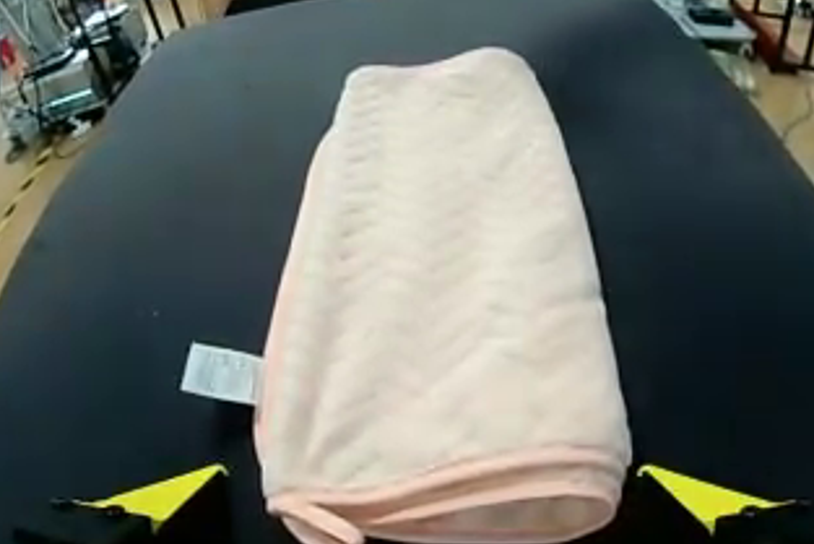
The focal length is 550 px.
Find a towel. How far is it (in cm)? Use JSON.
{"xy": [440, 298], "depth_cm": 26.1}
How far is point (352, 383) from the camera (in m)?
0.239
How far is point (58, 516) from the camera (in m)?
0.070
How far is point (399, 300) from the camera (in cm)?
26.5
